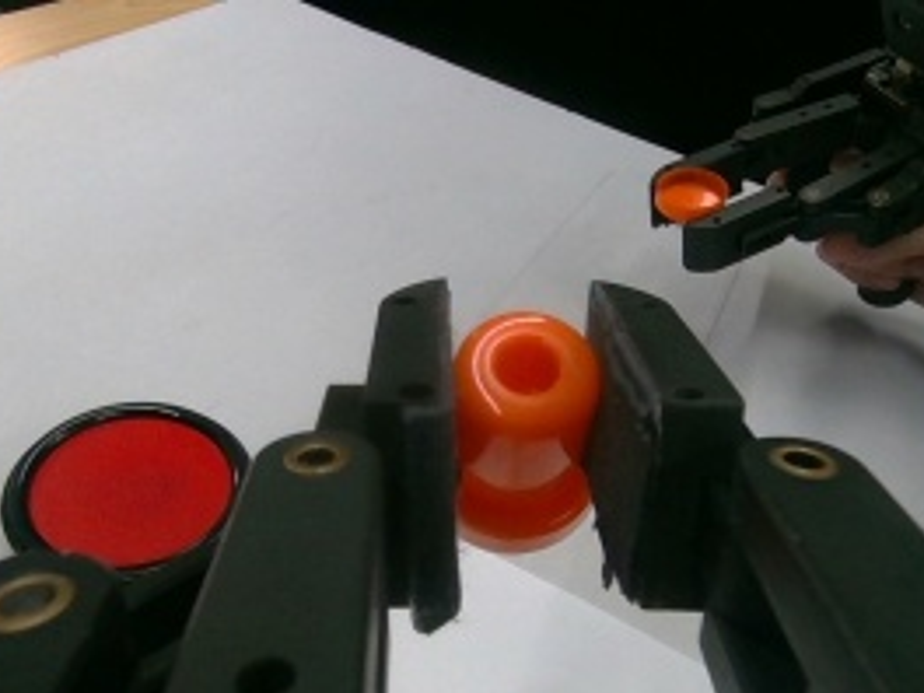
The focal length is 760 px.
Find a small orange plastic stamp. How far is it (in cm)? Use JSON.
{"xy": [523, 358], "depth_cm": 9.5}
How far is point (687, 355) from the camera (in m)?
0.087
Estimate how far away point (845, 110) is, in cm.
29.6
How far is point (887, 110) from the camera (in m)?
0.290
